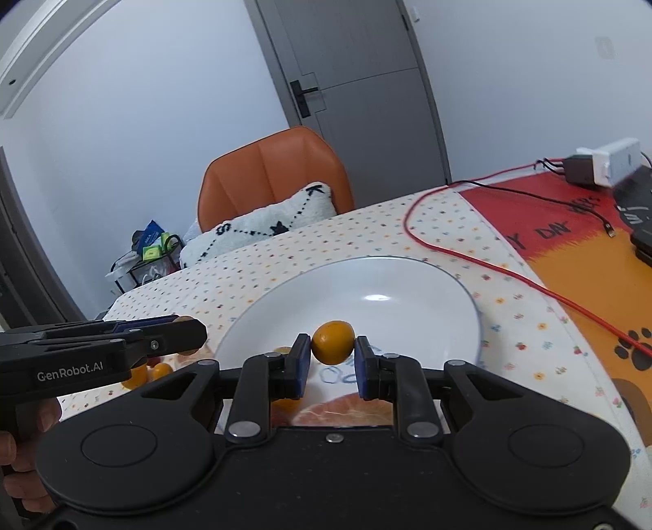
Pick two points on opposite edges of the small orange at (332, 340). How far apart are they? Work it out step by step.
Real size ≈ 2.0 cm
Endpoints: (329, 364), (336, 320)
Size in the image = √((336 − 329)² + (364 − 320)²) = 45 px
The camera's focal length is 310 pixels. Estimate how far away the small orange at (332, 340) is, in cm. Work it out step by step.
Distance from the camera = focal length × real size / size in the image = 310 × 2.0 / 45 = 13.8 cm
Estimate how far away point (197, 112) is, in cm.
158.6
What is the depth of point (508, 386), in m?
0.070
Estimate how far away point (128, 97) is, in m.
1.459
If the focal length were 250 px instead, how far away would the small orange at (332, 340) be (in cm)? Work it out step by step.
Distance from the camera = focal length × real size / size in the image = 250 × 2.0 / 45 = 11.1 cm
